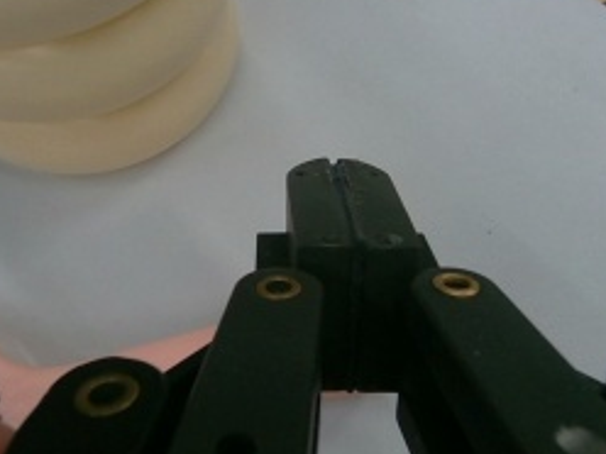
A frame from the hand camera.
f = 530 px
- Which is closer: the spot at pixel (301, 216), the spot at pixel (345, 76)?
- the spot at pixel (301, 216)
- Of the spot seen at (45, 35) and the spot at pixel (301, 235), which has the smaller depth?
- the spot at pixel (301, 235)
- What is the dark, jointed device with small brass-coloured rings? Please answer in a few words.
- A gripper
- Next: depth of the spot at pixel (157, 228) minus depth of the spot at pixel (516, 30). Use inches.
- approximately -1.6 inches
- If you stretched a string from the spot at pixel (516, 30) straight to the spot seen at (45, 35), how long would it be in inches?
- approximately 7.1 inches
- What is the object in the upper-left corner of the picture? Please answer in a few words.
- A rounded, ridged cream-coloured object
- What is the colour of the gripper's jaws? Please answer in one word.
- Black
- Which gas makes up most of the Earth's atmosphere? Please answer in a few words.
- Nitrogen
